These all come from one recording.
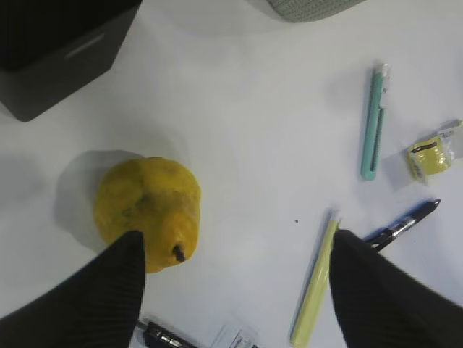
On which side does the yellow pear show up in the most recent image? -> Left
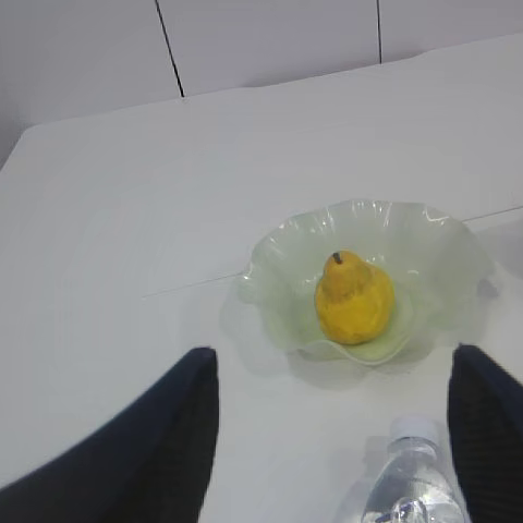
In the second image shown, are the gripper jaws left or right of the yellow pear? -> Left
